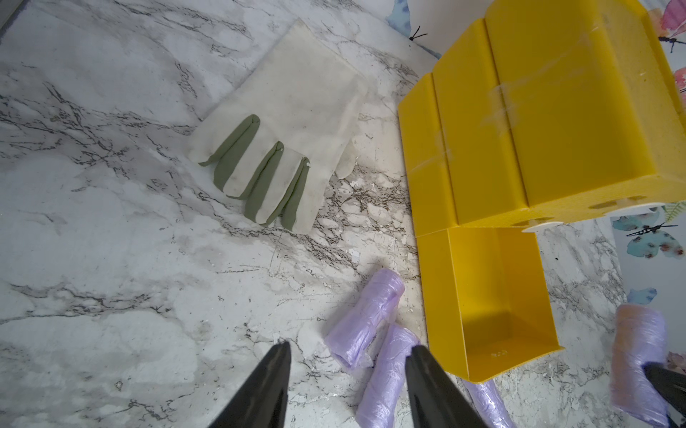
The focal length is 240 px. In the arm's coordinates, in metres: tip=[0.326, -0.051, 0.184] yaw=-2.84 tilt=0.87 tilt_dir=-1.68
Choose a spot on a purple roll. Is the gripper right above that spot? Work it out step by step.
Purple roll: at (375, 409)
Going straight down, the gripper lands at: (272, 321)
Offset right in the image ~ 0.102 m
Offset up in the image ~ -0.078 m
Image right, in the arm's axes = (cos(yaw), sin(yaw)) = (cos(-2.84), sin(-2.84)) = (-0.955, -0.297)
Image up, in the arm's axes = (-sin(yaw), cos(yaw)) = (0.297, -0.955)
Move = offset right * image right + offset up * image up = 0.102 * (-0.955, -0.297) + (-0.078) * (0.297, -0.955) = (-0.121, 0.044) m
Goal = tip + move = (0.326, -0.051) + (-0.121, 0.044) = (0.205, -0.007) m
Distance to move = sqrt((-0.121)**2 + 0.044**2) = 0.129 m
Lined up (within 0.02 m)? 0.129 >= 0.02, so no
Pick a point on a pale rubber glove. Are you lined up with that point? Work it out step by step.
Pale rubber glove: at (275, 136)
Going straight down, the gripper lands at: (272, 321)
Offset right in the image ~ -0.017 m
Offset up in the image ~ 0.188 m
Image right, in the arm's axes = (cos(yaw), sin(yaw)) = (cos(-2.84), sin(-2.84)) = (-0.955, -0.297)
Image up, in the arm's axes = (-sin(yaw), cos(yaw)) = (0.297, -0.955)
Move = offset right * image right + offset up * image up = -0.017 * (-0.955, -0.297) + 0.188 * (0.297, -0.955) = (0.072, -0.174) m
Goal = tip + move = (0.326, -0.051) + (0.072, -0.174) = (0.398, -0.225) m
Distance to move = sqrt(0.072**2 + (-0.174)**2) = 0.188 m
Lined up (within 0.02 m)? 0.188 >= 0.02, so no
